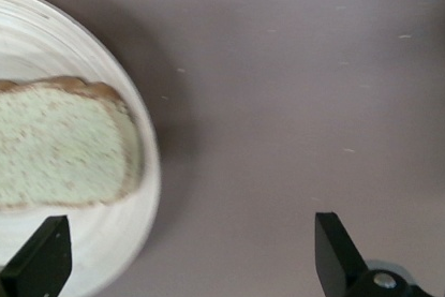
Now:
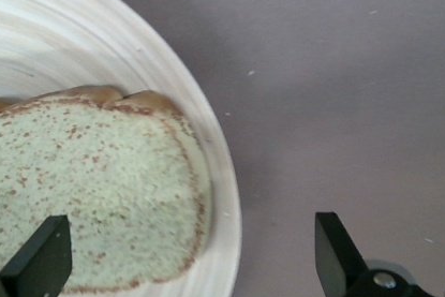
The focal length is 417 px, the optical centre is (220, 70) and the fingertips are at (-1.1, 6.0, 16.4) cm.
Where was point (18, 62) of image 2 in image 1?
[21, 58]
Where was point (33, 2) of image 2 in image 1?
[28, 23]
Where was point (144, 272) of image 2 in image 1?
[95, 196]
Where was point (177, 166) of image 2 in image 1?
[112, 132]
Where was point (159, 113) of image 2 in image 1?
[101, 97]
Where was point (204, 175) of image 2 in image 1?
[132, 139]
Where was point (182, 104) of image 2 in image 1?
[121, 92]
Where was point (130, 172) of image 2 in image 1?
[85, 133]
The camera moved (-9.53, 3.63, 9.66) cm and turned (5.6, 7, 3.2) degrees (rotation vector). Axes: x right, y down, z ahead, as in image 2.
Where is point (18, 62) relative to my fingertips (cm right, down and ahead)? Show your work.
Same point in image 1: (21, 58)
Lens distortion: small
Corrected for the turn = (21, 58) rotated by (-5.6, -7, -3.2) degrees = (-46, 113)
Shift in x = -46 − 18 = -64 px
Pixels from centre = -46 − 220 = -266 px
Depth = (focal length × move right − pixels from centre × move ahead) / shift = (417 × (-9.53) − (-266) × 9.66) / (-64) = (-3974.01 − (-2569.56)) / (-64) = -1404.45 / (-64) = 21.9 cm
Right of the camera = (x − centre x) × depth / focal length = (18 − 220) × 21.9 / 417 = -10.6 cm
Down from the camera = (y − centre y) × depth / focal length = (62 − 70) × 21.9 / 417 = -0.4 cm
From the fingertips = (right, down, depth) − fingertips = (-10.6, -0.4, 21.9) − (-1.1, 6.0, 16.4) = (-9.5, -6.4, 5.5) cm
Between the fingers? no
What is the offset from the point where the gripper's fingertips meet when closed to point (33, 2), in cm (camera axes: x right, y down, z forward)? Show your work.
Same point in image 1: (28, 23)
Lens distortion: small
Corrected for the turn = (28, 23) rotated by (-5.6, -7, -3.2) degrees = (-38, 75)
Shift in y = 75 − 2 = 73 px
Pixels from centre = 75 − 70 = 5 px
Depth = (focal length × move down − pixels from centre × move ahead) / shift = (417 × 3.63 − 5 × 9.66) / 73 = (1513.71 − 48.3) / 73 = 1465.41 / 73 = 20.1 cm
Right of the camera = (x − centre x) × depth / focal length = (33 − 220) × 20.1 / 417 = -9.0 cm
Down from the camera = (y − centre y) × depth / focal length = (2 − 70) × 20.1 / 417 = -3.3 cm
From the fingertips = (right, down, depth) − fingertips = (-9.0, -3.3, 20.1) − (-1.1, 6.0, 16.4) = (-7.9, -9.3, 3.7) cm
Between the fingers? no
